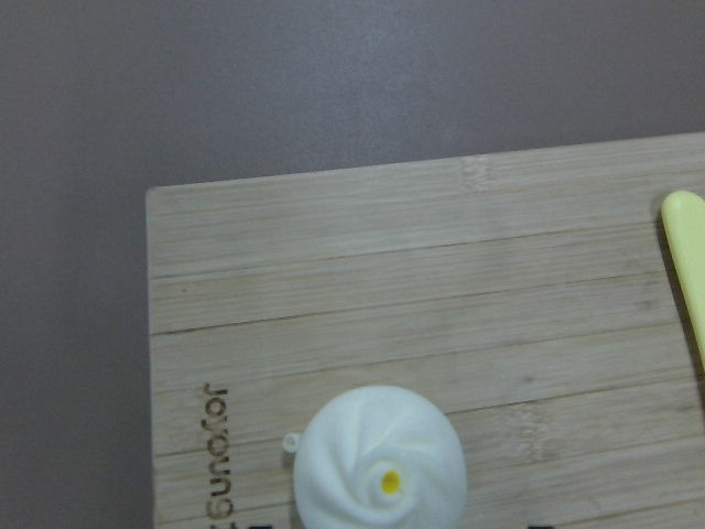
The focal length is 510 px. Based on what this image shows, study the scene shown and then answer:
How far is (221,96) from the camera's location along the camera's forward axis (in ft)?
0.82

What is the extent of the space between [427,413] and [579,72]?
0.20 meters

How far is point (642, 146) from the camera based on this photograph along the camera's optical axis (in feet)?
0.78

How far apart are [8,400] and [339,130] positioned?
18.2 cm

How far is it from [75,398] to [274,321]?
0.278 ft

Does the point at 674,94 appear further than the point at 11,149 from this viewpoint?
Yes

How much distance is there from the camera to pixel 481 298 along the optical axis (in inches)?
8.40

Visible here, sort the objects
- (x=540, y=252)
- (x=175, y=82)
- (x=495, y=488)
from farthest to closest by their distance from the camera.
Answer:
(x=175, y=82) → (x=540, y=252) → (x=495, y=488)

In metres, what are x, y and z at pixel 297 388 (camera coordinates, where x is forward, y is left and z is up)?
(0.199, 0.022, -0.049)

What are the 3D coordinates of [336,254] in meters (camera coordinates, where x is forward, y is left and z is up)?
(0.215, 0.007, 0.004)

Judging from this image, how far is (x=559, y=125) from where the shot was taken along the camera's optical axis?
0.845 feet

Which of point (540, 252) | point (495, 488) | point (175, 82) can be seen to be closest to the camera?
point (495, 488)

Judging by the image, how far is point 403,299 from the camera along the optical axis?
211mm

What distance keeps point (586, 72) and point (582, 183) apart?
77mm

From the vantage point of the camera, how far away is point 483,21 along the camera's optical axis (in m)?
0.27

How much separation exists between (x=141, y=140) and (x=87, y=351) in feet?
0.32

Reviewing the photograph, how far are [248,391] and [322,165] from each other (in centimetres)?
10.9

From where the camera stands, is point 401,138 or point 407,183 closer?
point 407,183

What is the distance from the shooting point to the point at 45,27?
0.25m

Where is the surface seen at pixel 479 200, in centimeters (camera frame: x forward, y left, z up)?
(22.6, -5.6, 2.8)

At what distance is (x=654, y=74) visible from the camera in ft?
0.89

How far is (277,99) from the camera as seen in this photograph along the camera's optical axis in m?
0.25
